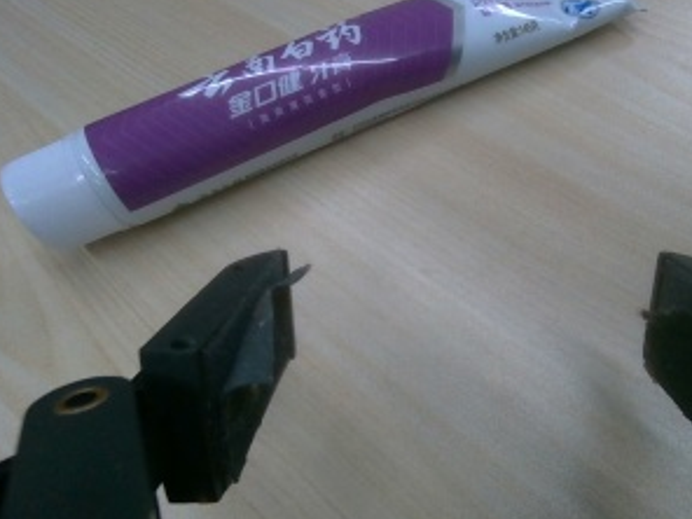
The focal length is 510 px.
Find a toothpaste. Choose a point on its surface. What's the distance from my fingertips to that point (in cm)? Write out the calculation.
Where the fingertips would meet: at (462, 275), depth ≈ 11.2 cm
Toothpaste: at (314, 75), depth ≈ 14.2 cm
Ahead = object depth − fingertip depth = 14.2 − 11.2 = 3.0 cm
Right of the fingertips ≈ -3.9 cm
Down from the fingertips ≈ -5.4 cm
Straight-line distance = √(ahead² + right² + down²) = √(3.0² + (-3.9)² + (-5.4)²) = 7.3 cm
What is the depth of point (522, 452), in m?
0.11
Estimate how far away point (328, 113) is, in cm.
14.6
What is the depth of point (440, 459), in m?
0.12
